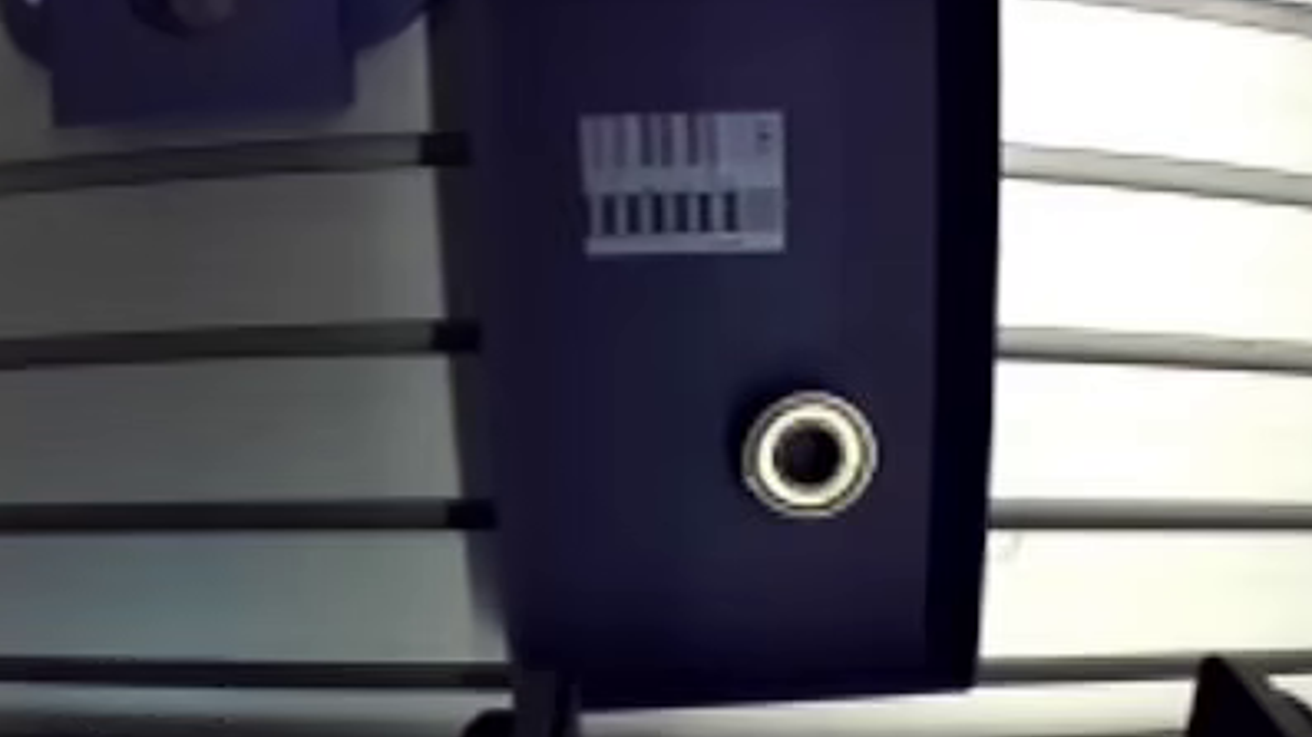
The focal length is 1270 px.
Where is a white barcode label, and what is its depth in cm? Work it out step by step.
Location: (682, 180)
Edge pixels: (583, 185), (785, 180)
Apparent size = √((785 − 583)² + (185 − 180)²) = 202 px
Real size ≈ 5.1 cm
Depth = focal length × real size ÷ apparent size = 1270 × 5.1 ÷ 202 = 32.1 cm
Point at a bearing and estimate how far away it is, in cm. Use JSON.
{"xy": [804, 451], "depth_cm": 33.3}
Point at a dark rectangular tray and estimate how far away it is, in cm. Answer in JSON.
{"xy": [593, 546], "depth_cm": 34.4}
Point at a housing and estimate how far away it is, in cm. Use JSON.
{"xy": [282, 54], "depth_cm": 27.5}
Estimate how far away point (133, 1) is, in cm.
26.9
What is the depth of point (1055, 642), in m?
0.37
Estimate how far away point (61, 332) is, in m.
0.32
